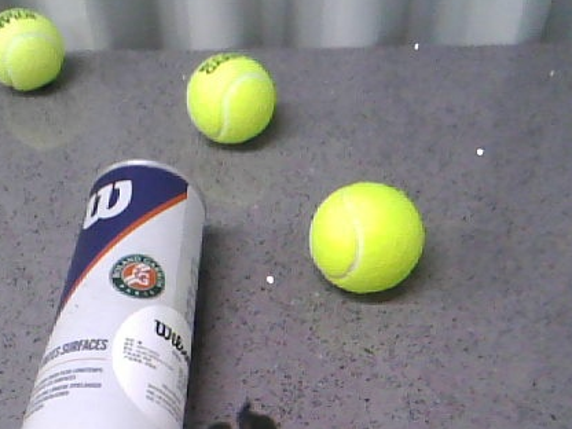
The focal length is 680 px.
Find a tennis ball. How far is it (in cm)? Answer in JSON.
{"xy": [367, 231], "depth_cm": 37.8}
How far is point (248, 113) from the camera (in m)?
0.50
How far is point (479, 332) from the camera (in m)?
0.39
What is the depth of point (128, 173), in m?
0.40
